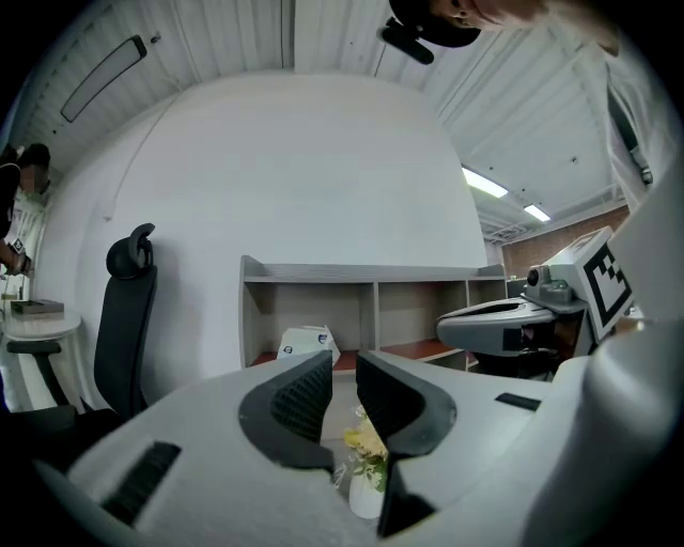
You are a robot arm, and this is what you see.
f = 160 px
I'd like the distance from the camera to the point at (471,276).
around 58.3 centimeters
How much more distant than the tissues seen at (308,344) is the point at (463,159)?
around 119.8 centimeters
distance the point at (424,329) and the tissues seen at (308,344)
around 39.7 centimeters
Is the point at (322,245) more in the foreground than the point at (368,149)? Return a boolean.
true
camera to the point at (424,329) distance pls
around 50.9 centimeters
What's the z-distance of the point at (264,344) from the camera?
around 42.4 centimeters
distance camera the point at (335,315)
around 47.2 centimeters
